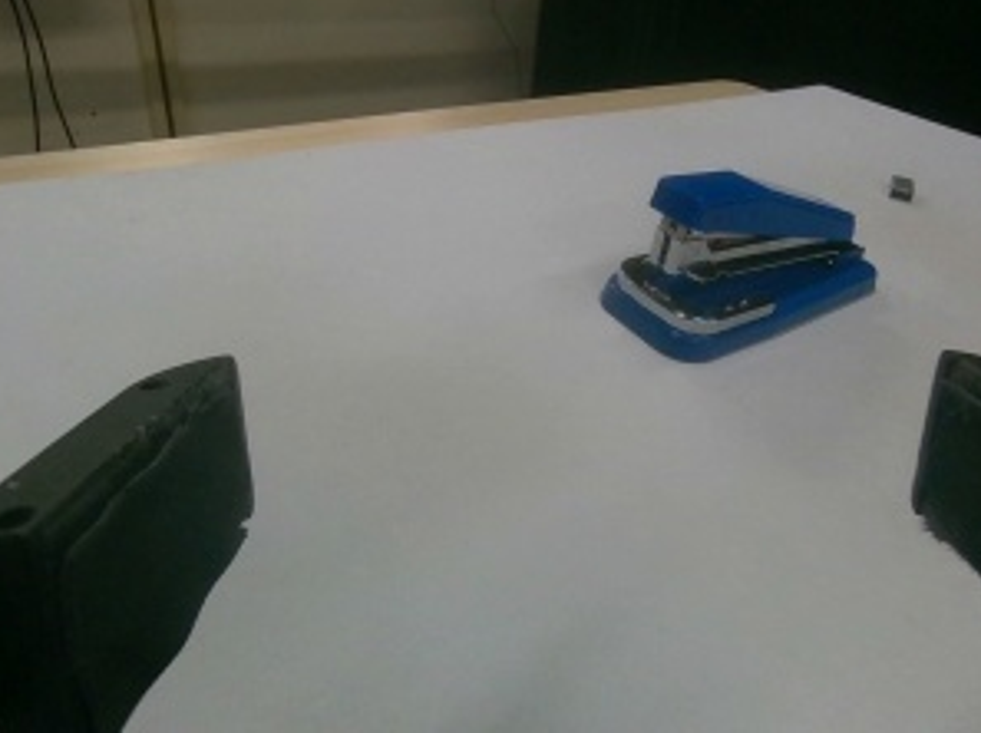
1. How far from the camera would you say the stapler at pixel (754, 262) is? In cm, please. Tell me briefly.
The estimated depth of the stapler at pixel (754, 262) from the camera is 29.1 cm.
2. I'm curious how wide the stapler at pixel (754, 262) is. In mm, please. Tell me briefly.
Measured across, the stapler at pixel (754, 262) comes to 69 mm.
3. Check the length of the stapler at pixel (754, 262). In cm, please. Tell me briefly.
Judging from the image, the stapler at pixel (754, 262) is about 11.0 cm long.
